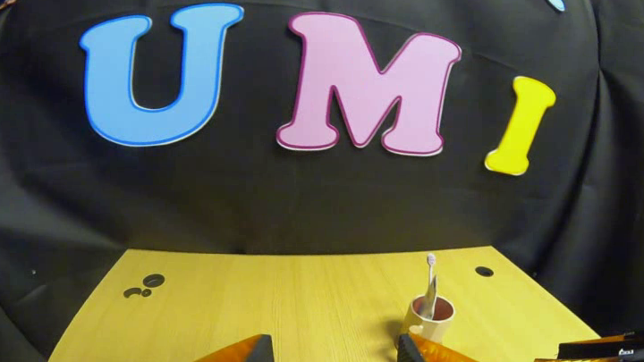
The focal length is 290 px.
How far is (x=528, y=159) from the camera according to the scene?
661 mm

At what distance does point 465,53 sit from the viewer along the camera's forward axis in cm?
52.5

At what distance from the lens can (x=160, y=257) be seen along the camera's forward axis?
0.618 metres

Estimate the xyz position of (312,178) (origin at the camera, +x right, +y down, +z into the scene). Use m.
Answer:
(-0.020, -0.007, 0.601)

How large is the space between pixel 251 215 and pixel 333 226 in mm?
191

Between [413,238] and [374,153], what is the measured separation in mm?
291

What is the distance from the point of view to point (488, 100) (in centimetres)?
57.8

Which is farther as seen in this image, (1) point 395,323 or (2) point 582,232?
(2) point 582,232

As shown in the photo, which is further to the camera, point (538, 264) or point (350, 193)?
point (538, 264)

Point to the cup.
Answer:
(430, 316)

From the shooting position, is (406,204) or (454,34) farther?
(406,204)

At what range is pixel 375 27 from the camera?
19.12 inches

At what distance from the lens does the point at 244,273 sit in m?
0.605

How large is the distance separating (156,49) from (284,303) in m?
0.617

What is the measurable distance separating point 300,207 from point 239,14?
47.7 centimetres

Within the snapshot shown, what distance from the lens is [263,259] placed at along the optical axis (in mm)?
671

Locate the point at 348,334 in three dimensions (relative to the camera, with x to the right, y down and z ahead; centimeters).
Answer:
(4.4, 30.8, 43.9)

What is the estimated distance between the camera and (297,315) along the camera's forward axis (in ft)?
1.586
